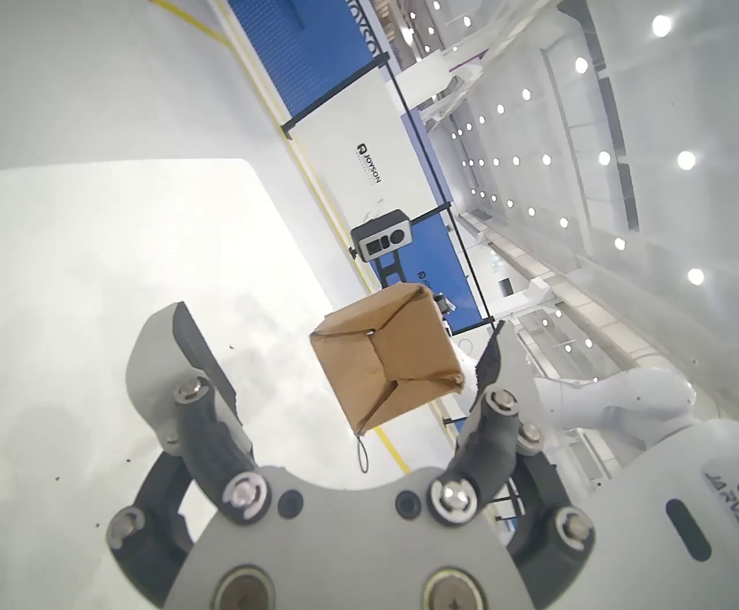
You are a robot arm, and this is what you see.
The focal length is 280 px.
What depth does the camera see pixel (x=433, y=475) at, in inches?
Approximately 2.4 in.
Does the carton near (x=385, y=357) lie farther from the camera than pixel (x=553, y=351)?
No.
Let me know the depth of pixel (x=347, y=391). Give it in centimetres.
Approximately 19.0 cm.
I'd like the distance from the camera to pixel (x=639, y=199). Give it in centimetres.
Approximately 383.4 cm.
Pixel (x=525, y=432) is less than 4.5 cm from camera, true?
No.
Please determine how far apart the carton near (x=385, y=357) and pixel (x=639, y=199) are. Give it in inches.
Approximately 231.7 in.
